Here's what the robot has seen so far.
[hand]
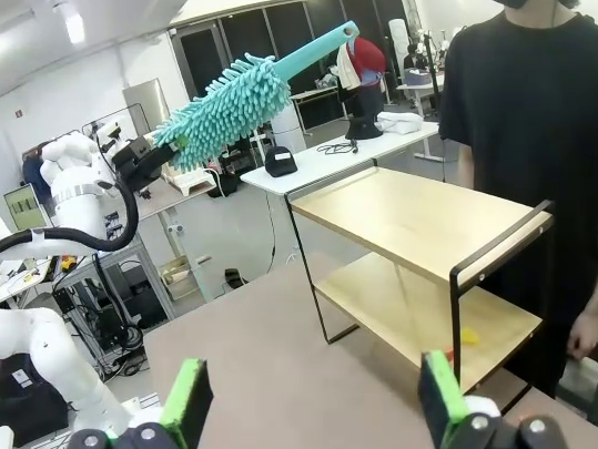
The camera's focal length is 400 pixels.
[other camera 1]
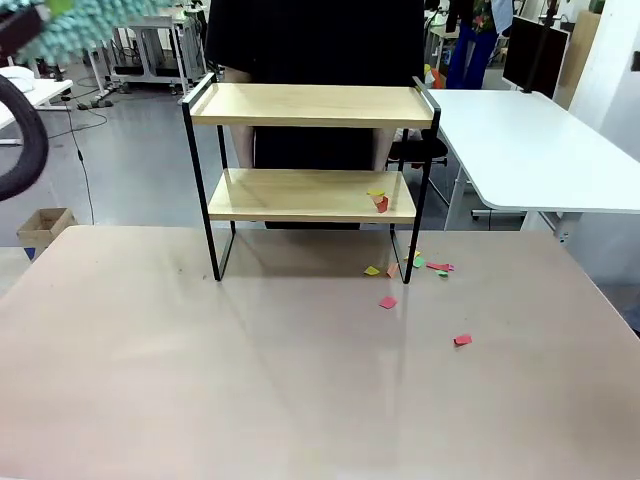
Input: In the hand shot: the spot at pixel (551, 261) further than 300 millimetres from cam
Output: Yes.
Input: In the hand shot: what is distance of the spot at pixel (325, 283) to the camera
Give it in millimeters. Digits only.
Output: 785
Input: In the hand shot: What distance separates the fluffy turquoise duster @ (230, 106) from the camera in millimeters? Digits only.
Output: 640
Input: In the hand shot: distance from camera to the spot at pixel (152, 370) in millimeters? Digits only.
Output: 904
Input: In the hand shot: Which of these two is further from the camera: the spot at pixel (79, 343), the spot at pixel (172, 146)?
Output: spot at pixel (79, 343)
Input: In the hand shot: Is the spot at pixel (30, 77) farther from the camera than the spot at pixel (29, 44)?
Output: Yes.
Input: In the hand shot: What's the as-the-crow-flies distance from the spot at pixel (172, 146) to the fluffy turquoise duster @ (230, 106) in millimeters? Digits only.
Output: 132
